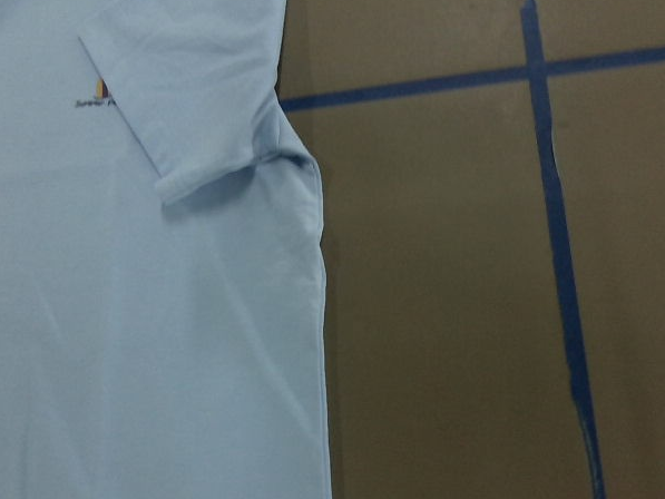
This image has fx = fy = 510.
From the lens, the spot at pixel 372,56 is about 334 millimeters away.
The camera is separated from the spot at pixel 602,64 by 302 millimeters.
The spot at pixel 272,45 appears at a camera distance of 348 millimeters.
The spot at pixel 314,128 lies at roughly 332 millimeters from the camera.
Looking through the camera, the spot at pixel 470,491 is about 270 millimeters away.
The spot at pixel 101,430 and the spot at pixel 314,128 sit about 230 millimeters from each other.
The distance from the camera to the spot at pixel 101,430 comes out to 318 millimeters.
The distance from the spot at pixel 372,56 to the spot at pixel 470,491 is 265 millimeters.
